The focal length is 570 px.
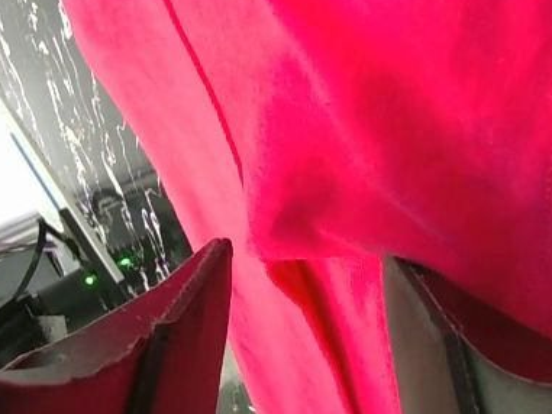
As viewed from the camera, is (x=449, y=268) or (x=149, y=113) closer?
(x=449, y=268)

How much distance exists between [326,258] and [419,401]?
0.069m

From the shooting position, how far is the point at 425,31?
0.101 meters

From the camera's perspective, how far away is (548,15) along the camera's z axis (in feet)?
0.270

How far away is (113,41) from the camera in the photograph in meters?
0.213

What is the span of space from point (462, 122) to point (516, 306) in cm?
3.9

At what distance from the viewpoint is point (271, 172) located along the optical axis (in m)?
0.144

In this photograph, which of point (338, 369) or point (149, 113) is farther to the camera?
point (149, 113)

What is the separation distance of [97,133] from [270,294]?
20.9cm

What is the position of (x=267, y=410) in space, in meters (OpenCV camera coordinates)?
(-0.004, 0.102, 0.292)

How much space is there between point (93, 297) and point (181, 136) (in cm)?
43.1

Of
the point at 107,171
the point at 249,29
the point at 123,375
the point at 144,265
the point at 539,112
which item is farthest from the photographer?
the point at 144,265

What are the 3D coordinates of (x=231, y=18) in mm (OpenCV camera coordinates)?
(-11, -49, 144)

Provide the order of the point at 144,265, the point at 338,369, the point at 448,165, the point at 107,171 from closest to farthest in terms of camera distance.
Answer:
the point at 448,165
the point at 338,369
the point at 107,171
the point at 144,265

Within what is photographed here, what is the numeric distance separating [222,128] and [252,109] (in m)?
0.035

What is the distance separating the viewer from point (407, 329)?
0.113 m

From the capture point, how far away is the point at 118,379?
0.219 ft

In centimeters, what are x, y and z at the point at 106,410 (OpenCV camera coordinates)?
(-1.8, 2.2, 6.3)

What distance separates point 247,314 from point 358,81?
0.516 feet

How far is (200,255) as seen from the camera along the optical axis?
12.8 centimetres

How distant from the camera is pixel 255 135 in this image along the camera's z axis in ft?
0.483

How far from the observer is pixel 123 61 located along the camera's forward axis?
217mm

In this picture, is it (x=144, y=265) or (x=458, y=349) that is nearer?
(x=458, y=349)
